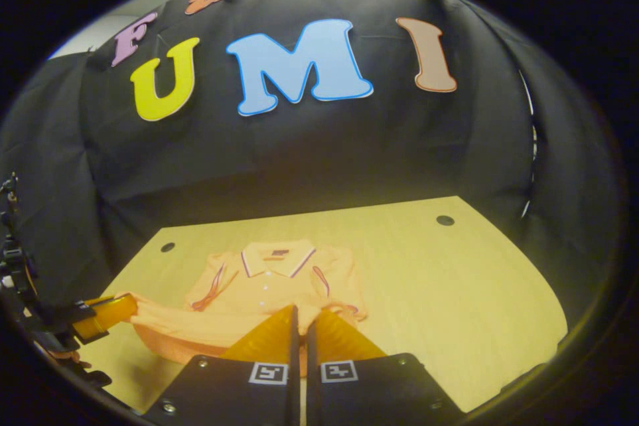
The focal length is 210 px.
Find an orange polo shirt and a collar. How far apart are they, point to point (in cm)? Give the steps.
Orange polo shirt: at (277, 275), depth ≈ 42.3 cm
Collar: at (292, 251), depth ≈ 47.7 cm
Offset across the image ≈ 5.4 cm
Depth offset = 47.7 − 42.3 = 5.4 cm
Straight-line distance = √(offset across the image² + depth offset²) = √(5.4² + 5.4²) = 7.6 cm
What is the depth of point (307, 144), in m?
0.52
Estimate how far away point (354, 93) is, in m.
0.42
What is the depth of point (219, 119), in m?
0.49
